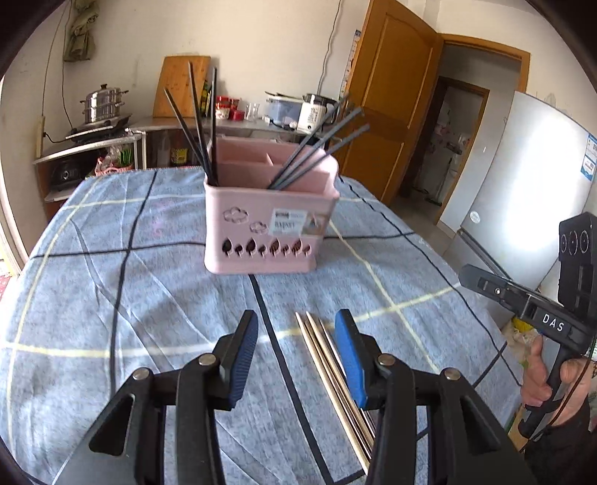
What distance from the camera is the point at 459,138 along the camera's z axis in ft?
9.024

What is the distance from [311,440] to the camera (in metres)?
0.143

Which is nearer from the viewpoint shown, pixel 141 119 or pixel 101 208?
pixel 101 208

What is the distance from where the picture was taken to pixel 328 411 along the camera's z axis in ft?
0.544

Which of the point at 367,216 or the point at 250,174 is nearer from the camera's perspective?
the point at 250,174

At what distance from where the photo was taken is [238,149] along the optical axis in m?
0.262

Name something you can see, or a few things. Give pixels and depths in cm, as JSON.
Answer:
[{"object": "pink holder", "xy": [261, 231], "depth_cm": 25.0}, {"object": "pale chopsticks", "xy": [328, 358], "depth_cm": 20.8}, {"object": "blue checked cloth", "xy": [111, 298], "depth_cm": 19.0}]

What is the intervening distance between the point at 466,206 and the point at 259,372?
297.9 centimetres

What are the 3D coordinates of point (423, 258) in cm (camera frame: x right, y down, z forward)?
(24.4, 0.4, 38.9)

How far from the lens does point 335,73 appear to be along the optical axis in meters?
1.309

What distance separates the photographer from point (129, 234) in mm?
272

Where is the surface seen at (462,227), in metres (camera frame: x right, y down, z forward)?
(0.781, -0.138, 0.859)

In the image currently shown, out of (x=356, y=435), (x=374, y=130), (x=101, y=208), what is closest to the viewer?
(x=356, y=435)

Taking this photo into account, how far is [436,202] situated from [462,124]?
148.4 centimetres

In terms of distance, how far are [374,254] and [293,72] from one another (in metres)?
1.545

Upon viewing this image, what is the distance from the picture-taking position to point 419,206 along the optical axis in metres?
3.002

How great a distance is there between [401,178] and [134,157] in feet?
6.485

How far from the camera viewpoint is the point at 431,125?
8.054 ft
